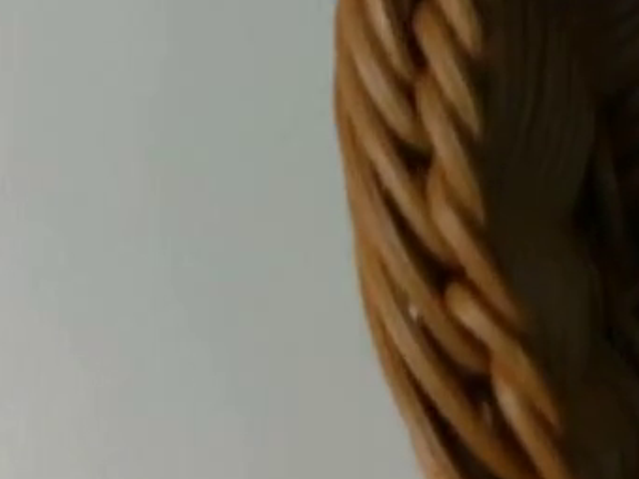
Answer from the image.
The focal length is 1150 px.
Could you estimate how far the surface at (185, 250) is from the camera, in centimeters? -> Roughly 18.8 centimeters
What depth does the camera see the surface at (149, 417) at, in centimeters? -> Roughly 18.8 centimeters
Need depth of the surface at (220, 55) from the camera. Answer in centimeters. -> Roughly 18.8 centimeters
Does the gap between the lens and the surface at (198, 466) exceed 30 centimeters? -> Nope
